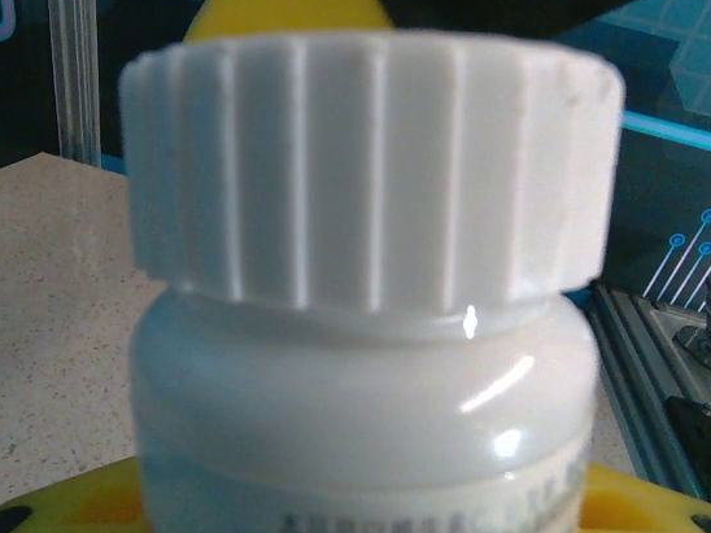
Q1. how far apart the ribbed white cap at (369, 184) and the white pill bottle at (362, 392)
[mm] Roughly is fine. Return JSON.
A1. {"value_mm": 19}

Q2. Is the ribbed white cap at (369, 184) farther from the camera than pixel (11, 431), or is it the other way around? Return JSON.
A2. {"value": "pixel (11, 431)"}

Q3. Depth of the white pill bottle at (362, 392) from the viewer in mm? Roughly is fine. Return JSON.
A3. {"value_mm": 48}

